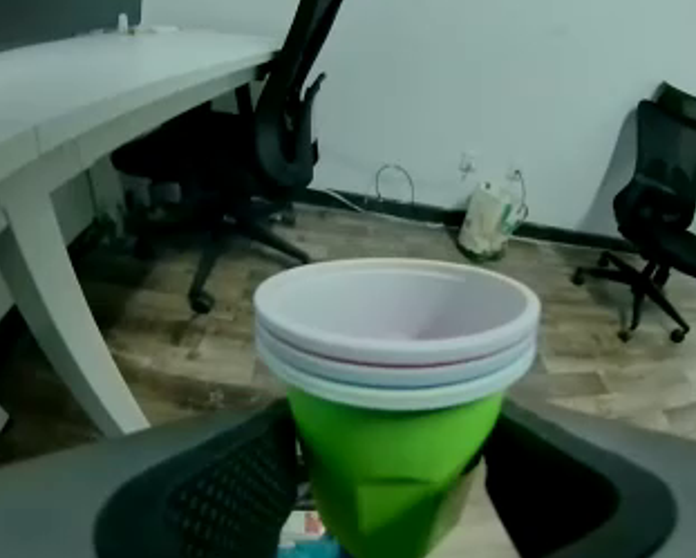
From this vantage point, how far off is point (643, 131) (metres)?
1.196 metres

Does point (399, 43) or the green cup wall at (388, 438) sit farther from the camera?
Point (399, 43)

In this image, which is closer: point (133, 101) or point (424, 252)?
Point (133, 101)

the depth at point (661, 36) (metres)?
0.959 metres

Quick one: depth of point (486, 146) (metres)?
1.418 metres

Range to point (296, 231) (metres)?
1.454 metres

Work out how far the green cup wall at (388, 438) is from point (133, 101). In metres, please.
0.375 metres

